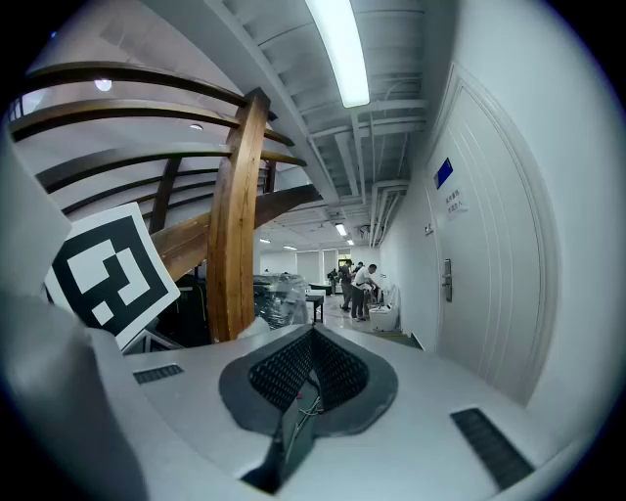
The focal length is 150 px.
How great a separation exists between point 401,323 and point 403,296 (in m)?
0.579

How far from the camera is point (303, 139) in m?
1.223

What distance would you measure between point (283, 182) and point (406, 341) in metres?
4.388

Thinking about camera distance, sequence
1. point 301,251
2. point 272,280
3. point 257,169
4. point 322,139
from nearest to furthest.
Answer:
1. point 257,169
2. point 272,280
3. point 322,139
4. point 301,251

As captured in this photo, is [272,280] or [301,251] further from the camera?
[301,251]

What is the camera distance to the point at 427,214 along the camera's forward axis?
1274mm

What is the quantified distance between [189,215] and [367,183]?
2.633 meters

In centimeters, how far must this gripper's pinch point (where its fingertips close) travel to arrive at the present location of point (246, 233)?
60.2

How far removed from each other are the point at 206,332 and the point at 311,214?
10.613 ft

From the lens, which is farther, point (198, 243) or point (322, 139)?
point (322, 139)

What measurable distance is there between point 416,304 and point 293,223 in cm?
343.3

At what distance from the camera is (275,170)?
3.302 metres

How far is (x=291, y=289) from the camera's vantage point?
1.191 metres

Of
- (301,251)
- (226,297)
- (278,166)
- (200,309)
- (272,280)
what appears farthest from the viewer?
(301,251)

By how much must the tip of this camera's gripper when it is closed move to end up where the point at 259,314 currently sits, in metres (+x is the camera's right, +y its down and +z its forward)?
(-0.393, 0.421, 0.935)

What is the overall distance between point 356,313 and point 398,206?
289.4 centimetres

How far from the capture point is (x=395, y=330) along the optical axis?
8.666 feet

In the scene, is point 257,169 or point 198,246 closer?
point 198,246

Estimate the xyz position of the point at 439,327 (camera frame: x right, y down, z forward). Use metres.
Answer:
(1.145, 0.677, 1.004)

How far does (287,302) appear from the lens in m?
1.119

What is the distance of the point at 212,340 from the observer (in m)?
0.515

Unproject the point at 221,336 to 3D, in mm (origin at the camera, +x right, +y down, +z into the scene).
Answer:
(-364, 337, 493)

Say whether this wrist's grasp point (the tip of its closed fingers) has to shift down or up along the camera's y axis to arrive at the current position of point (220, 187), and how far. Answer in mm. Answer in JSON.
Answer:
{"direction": "up", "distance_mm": 350}

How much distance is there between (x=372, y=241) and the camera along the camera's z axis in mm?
4454

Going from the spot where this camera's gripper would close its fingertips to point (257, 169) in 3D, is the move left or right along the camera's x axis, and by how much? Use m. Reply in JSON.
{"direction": "left", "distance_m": 0.281}

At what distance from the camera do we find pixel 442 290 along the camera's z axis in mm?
1014

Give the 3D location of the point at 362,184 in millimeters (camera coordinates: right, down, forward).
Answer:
(688, -934, 1881)
